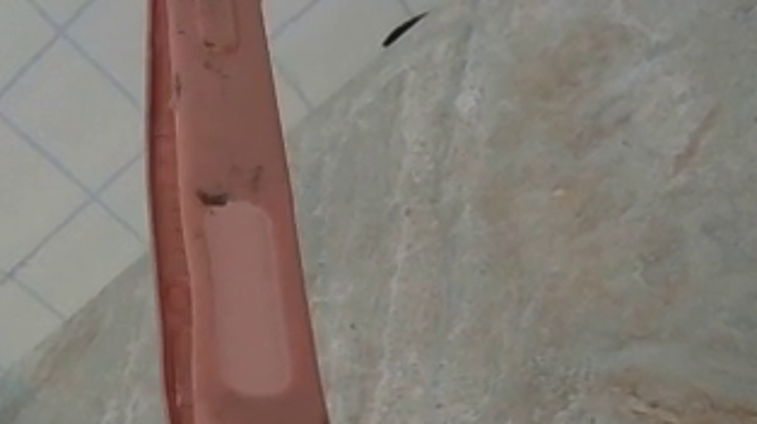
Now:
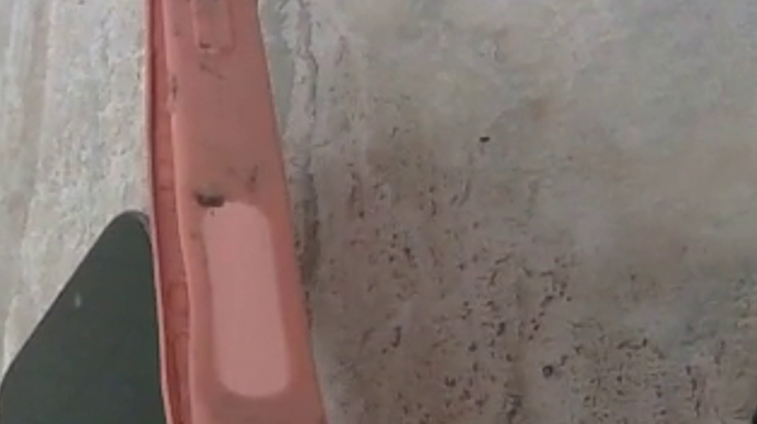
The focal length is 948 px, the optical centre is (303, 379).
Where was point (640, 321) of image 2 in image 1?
out of view
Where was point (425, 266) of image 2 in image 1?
out of view
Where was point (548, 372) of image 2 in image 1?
out of view
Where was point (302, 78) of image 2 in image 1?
out of view
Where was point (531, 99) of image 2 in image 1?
out of view
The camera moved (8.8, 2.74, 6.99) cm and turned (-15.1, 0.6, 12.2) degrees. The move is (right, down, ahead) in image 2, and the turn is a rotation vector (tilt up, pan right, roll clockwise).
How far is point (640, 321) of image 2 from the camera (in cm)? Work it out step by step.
Match in image 1: out of view, so can't triangulate
Depth: about 12.9 cm
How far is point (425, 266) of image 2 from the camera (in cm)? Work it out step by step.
Match in image 1: out of view, so can't triangulate
Depth: about 15.7 cm
